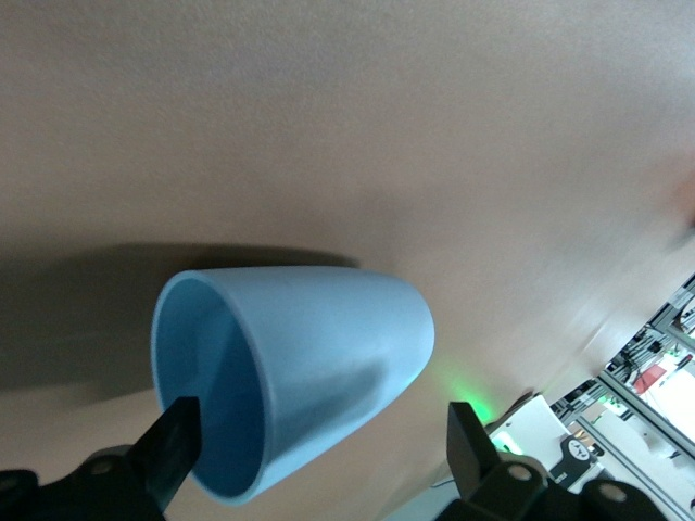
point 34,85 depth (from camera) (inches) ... 3.9
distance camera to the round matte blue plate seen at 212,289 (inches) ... no round matte blue plate in this image
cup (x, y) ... 316,363
